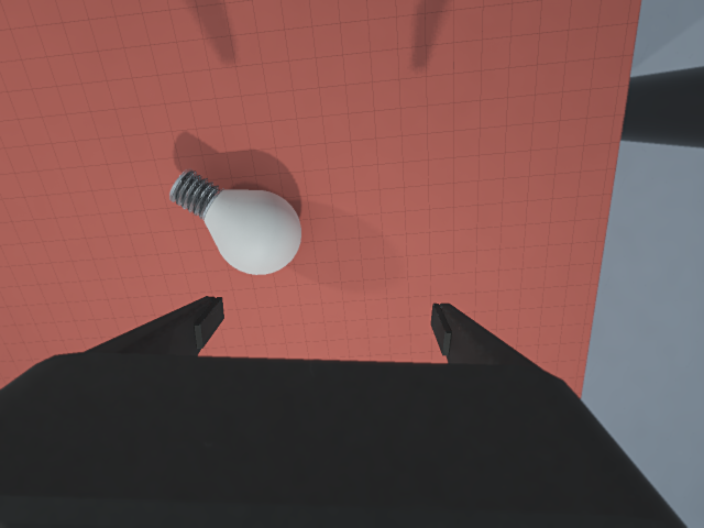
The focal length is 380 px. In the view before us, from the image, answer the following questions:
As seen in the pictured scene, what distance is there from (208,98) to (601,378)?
1.25 meters

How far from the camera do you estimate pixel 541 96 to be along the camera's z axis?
0.25 meters

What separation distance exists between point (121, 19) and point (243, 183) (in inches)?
4.88

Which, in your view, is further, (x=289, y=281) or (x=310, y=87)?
(x=289, y=281)

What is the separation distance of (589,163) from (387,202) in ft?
0.47

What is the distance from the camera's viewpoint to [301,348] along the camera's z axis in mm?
329

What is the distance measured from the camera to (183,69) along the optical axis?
0.829ft

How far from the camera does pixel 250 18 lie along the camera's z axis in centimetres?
24.1

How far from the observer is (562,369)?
32.9 centimetres

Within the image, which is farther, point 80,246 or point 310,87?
point 80,246

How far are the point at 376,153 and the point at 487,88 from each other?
0.274 feet

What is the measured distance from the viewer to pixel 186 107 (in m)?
0.26

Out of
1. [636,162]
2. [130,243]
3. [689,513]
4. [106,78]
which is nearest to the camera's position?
[106,78]

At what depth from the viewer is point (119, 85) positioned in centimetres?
25.7

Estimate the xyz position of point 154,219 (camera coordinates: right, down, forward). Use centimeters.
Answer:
(-15.1, -3.4, 29.1)

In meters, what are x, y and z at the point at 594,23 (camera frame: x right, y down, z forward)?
(0.151, -0.150, 0.237)

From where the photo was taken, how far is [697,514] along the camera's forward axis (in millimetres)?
1282
